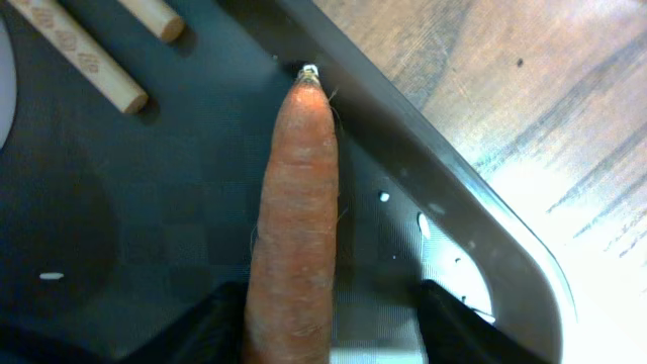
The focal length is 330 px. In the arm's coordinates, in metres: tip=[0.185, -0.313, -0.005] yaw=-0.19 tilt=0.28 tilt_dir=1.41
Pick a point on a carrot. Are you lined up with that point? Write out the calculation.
Carrot: pixel (288, 308)
Going straight down, the gripper lands at: (322, 298)
Error right in the image ≈ -0.007 m
Error up in the image ≈ 0.009 m (measured parallel to the ground, though from here the point appears below the landing spot)
Image right, in the arm's axes = (cos(yaw), sin(yaw)) = (cos(-0.19), sin(-0.19)) = (0.982, -0.189)
Image up, in the arm's axes = (-sin(yaw), cos(yaw)) = (0.189, 0.982)
Move = error right × image right + error up × image up = -0.007 × (0.982, -0.189) + 0.009 × (0.189, 0.982) = (-0.005, 0.010) m
Target = tip + move = (0.185, -0.313) + (-0.005, 0.010) = (0.180, -0.303) m
Length of the move = √((-0.005)² + 0.010²) = 0.011 m
Lined up (within 0.02 m)? 0.011 < 0.02, so yes
